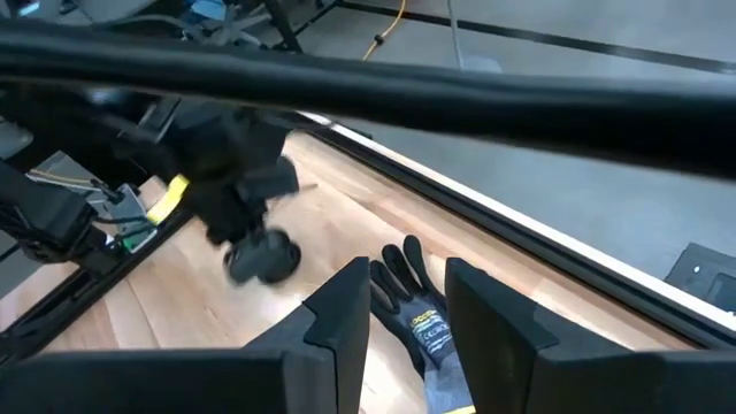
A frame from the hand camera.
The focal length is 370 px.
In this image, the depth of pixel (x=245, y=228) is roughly 37.5cm.
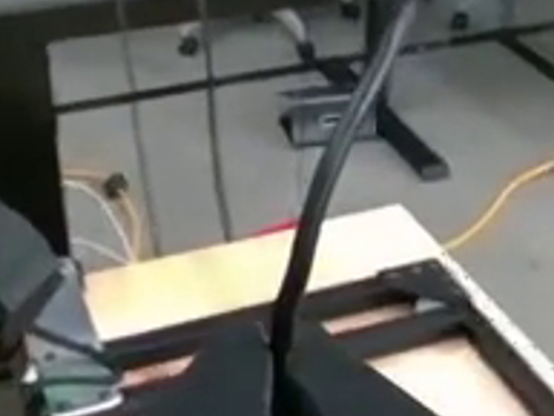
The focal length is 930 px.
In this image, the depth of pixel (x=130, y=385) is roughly 69.5cm.
